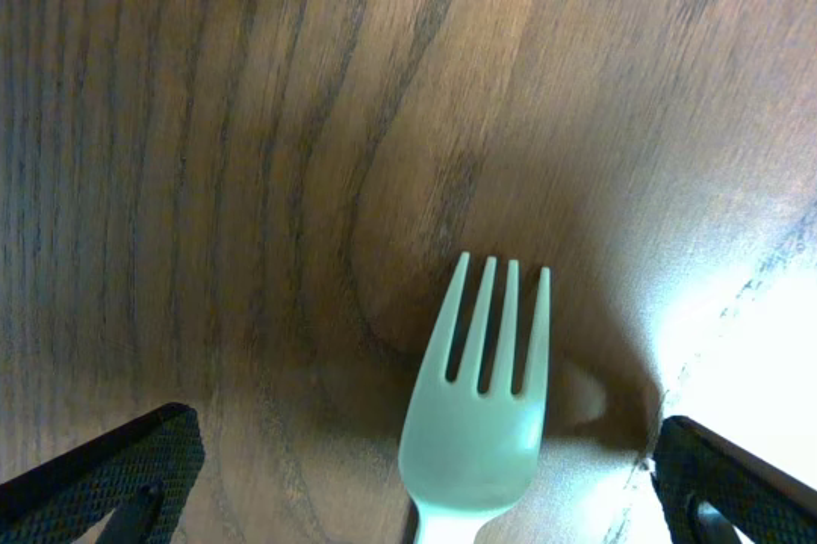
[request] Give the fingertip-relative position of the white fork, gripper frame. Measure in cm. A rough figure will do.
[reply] 1 to the right, 1 up, 0 back
